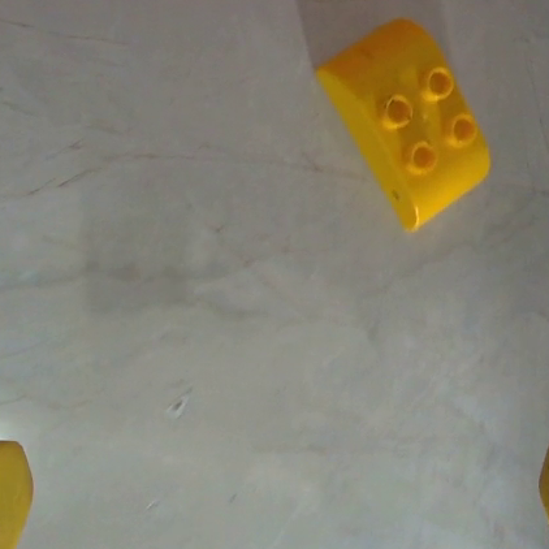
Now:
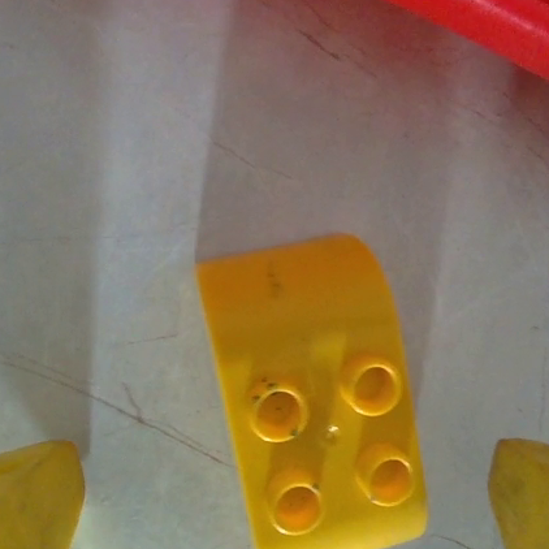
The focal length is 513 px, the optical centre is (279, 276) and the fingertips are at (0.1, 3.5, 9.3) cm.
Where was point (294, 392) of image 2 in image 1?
[401, 97]
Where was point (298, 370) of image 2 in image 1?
[398, 89]
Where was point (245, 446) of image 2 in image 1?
[385, 137]
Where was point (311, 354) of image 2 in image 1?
[401, 80]
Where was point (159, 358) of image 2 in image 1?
[315, 131]
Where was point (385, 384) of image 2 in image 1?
[444, 80]
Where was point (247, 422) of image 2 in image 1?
[382, 124]
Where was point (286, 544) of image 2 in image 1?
[423, 184]
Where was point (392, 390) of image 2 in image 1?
[448, 82]
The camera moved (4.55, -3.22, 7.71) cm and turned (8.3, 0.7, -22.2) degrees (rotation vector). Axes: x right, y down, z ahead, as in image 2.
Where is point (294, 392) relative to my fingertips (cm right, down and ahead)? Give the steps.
Same point in image 1: (401, 97)
Lens distortion: small
Corrected for the turn = (401, 97) rotated by (-8.3, -0.7, 22.2) degrees = (433, 231)
Parallax in y = 231 - 392 = -161 px
Pixels from centre = 231 - 276 = -45 px
Depth = (focal length * move down - pixels from centre * move ahead) / parallax = (513 * (-3.22) - (-45) * 7.71) / (-161) = (-1651.86 - (-346.95)) / (-161) = -1304.91 / (-161) = 8.1 cm
Right of the camera = (x - centre x) * depth / focal length = (294 - 279) * 8.1 / 513 = 0.2 cm
Down from the camera = (y - centre y) * depth / focal length = (392 - 276) * 8.1 / 513 = 1.8 cm
Offset = (right, down, depth) - fingertips = (0.2, 1.8, 8.1) - (0.1, 3.5, 9.3) = (0.1, -1.7, -1.2) cm
Between the fingers? no
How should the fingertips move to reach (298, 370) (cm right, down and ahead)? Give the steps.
Same point in image 1: (398, 89)
Lens distortion: small
Corrected for the turn = (398, 89) rotated by (-8.3, -0.7, 22.2) degrees = (433, 223)
Parallax in y = 223 - 370 = -147 px
Pixels from centre = 223 - 276 = -53 px
Depth = (focal length * move down - pixels from centre * move ahead) / parallax = (513 * (-3.22) - (-53) * 7.71) / (-147) = (-1651.86 - (-408.63)) / (-147) = -1243.23 / (-147) = 8.5 cm
Right of the camera = (x - centre x) * depth / focal length = (298 - 279) * 8.5 / 513 = 0.3 cm
Down from the camera = (y - centre y) * depth / focal length = (370 - 276) * 8.5 / 513 = 1.6 cm
Offset = (right, down, depth) - fingertips = (0.3, 1.6, 8.5) - (0.1, 3.5, 9.3) = (0.2, -1.9, -0.8) cm
Between the fingers? no
